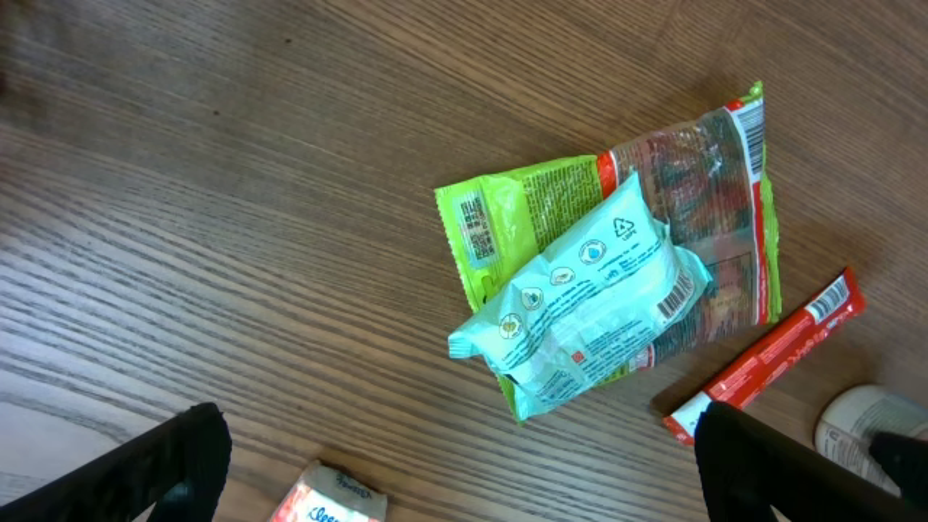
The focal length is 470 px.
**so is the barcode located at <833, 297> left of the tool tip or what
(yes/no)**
No

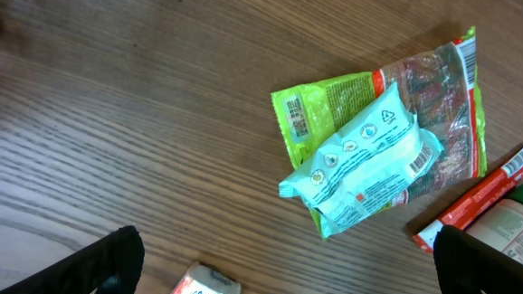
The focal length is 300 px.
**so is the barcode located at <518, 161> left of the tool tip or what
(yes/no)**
No

